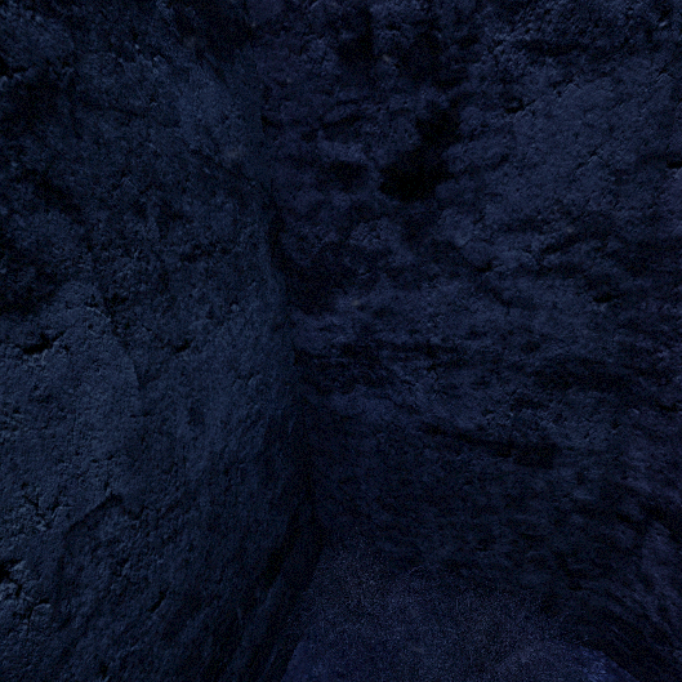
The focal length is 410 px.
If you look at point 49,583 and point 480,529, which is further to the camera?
point 480,529

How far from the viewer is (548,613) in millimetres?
2541

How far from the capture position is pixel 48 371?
1.21 m

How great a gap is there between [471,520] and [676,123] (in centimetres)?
228

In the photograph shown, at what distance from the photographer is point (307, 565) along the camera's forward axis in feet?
9.24

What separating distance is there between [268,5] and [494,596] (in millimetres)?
3540

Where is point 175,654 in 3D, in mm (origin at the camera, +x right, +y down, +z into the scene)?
(-677, 1291, 1654)

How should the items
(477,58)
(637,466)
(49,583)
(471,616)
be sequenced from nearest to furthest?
(49,583), (477,58), (637,466), (471,616)

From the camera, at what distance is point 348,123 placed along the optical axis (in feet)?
7.15

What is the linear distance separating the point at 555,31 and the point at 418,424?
6.58 feet

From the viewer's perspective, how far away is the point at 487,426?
92.5 inches

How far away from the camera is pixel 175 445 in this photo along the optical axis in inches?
66.0

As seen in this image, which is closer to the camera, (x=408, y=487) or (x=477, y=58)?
(x=477, y=58)

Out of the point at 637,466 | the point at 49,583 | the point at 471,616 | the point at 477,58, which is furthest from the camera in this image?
the point at 471,616

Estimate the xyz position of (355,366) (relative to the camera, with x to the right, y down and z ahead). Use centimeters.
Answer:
(9, 17, 255)

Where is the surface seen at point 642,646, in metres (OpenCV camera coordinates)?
(1.72, 1.75, 2.23)

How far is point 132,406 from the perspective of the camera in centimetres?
148

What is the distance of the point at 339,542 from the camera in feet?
9.85

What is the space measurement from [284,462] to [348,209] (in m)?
1.54

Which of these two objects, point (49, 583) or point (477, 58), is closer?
point (49, 583)

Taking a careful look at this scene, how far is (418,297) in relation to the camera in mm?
2293

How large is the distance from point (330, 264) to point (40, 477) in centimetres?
170

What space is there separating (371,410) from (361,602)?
1.31 meters
